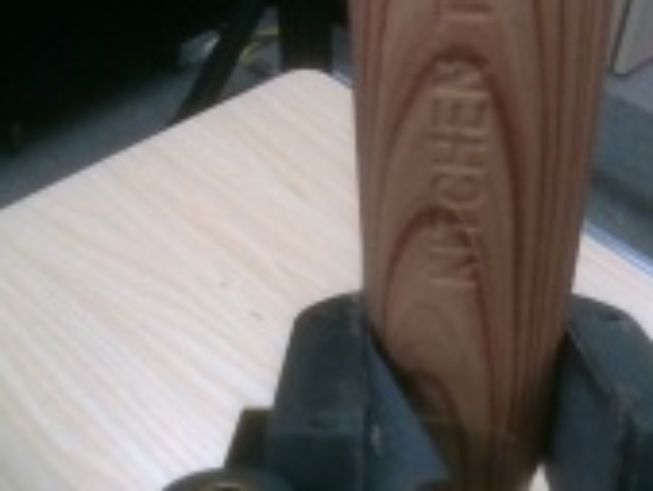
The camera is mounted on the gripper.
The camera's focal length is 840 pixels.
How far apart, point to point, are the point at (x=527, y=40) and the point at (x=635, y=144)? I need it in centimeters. Approximately 184.0 cm.
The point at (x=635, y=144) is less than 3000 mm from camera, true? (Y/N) Y
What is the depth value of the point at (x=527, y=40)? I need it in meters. Approximately 0.076 m.
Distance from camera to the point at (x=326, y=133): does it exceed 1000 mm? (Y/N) N
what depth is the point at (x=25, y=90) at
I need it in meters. About 1.391 m from the camera.
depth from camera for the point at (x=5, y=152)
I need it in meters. The camera is 1.712 m from the point at (x=5, y=152).
